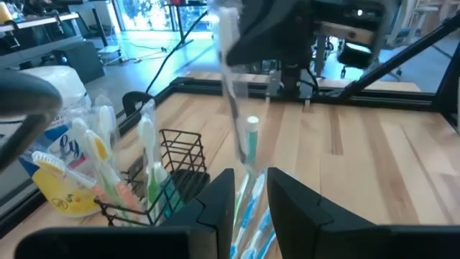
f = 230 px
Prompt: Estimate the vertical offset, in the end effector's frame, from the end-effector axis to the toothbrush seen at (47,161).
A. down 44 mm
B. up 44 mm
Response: A

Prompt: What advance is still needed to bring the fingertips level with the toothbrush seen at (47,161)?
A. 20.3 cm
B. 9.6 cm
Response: B

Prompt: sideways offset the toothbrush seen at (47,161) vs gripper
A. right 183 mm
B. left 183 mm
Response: B

